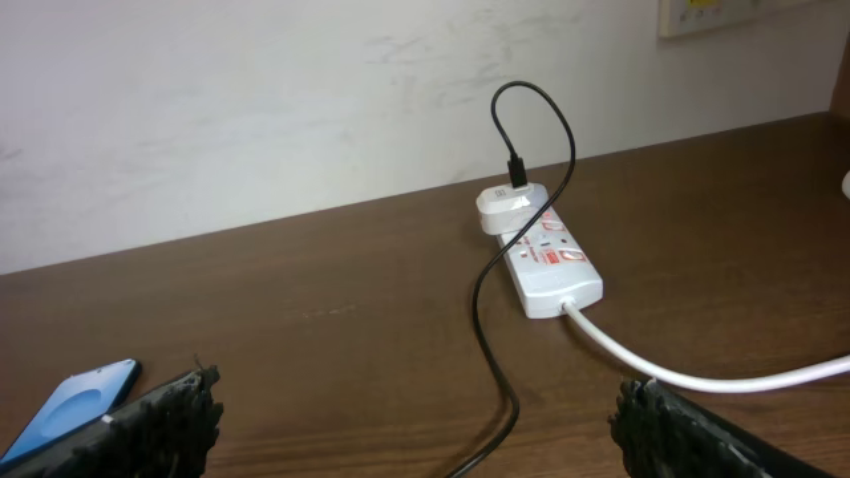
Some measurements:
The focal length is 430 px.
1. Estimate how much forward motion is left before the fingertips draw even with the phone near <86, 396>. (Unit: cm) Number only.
20.4
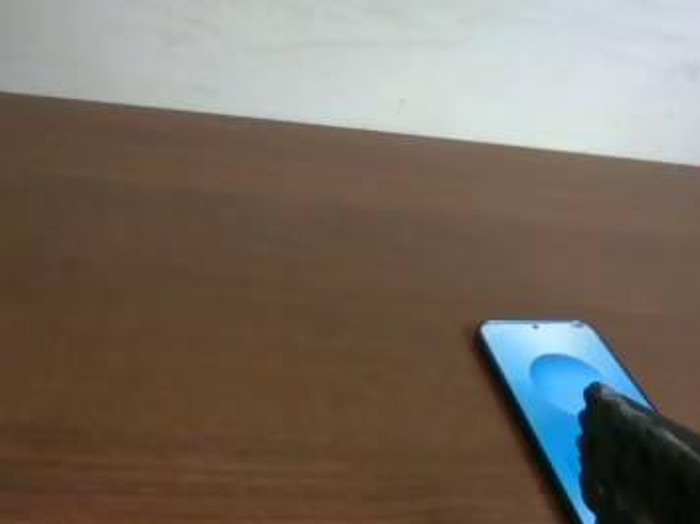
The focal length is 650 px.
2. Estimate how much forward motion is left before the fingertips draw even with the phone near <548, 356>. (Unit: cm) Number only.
21.7
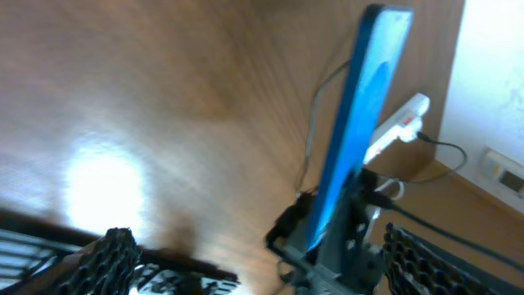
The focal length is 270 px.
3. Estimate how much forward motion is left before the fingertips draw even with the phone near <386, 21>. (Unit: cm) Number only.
6.8
